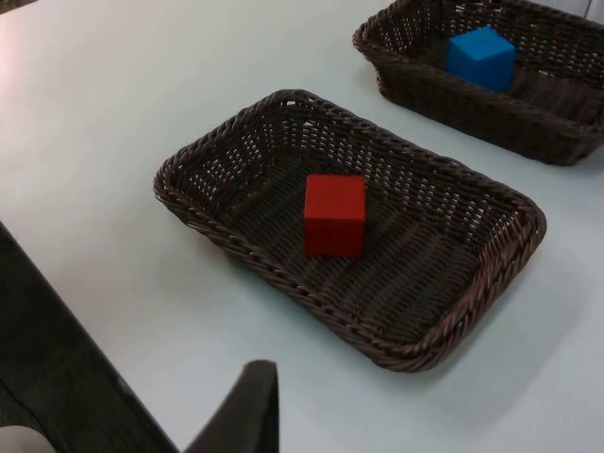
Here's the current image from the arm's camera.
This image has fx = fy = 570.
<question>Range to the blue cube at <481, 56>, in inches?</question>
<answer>23.4 inches</answer>
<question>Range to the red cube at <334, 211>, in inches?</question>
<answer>18.3 inches</answer>
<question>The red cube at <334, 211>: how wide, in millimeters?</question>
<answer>49 millimeters</answer>
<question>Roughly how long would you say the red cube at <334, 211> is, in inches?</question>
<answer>2.7 inches</answer>
